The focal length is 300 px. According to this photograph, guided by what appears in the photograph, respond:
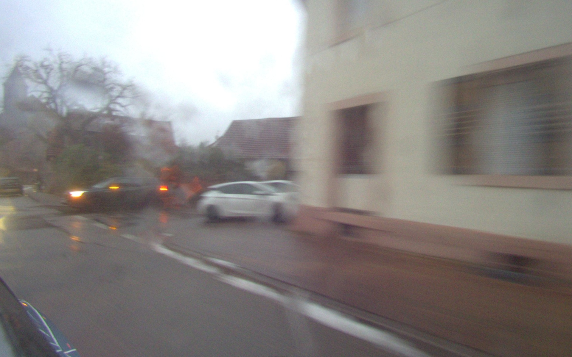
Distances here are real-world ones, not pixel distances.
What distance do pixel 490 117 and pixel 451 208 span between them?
4.86 ft

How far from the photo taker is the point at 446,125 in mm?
4898

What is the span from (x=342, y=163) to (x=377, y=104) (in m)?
1.47

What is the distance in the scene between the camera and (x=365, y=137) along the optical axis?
6390 millimetres

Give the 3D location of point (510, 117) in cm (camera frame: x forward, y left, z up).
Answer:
(444, -342, 87)

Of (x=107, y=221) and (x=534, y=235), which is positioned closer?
(x=534, y=235)

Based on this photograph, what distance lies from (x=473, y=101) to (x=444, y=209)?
1.72 m

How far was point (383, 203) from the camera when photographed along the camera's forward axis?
582 centimetres

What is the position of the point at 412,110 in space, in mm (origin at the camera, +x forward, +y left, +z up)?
(5421, -2389, 1195)

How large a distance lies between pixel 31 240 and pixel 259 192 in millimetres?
6311

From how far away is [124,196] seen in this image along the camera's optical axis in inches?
581

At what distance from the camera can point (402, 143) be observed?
5584 millimetres

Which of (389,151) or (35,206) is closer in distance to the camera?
(389,151)

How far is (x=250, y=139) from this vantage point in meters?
38.1

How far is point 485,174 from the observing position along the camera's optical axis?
14.7ft

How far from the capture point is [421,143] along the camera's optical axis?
17.4 feet

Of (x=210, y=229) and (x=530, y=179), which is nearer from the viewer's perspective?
(x=530, y=179)

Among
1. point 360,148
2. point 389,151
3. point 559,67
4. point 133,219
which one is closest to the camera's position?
point 559,67

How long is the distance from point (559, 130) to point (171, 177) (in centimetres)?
1889

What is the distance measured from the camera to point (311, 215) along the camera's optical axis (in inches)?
290

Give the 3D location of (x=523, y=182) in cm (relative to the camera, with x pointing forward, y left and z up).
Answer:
(413, -337, -7)

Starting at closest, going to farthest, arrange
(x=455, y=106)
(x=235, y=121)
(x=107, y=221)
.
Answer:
(x=455, y=106), (x=107, y=221), (x=235, y=121)

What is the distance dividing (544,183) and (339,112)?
400cm
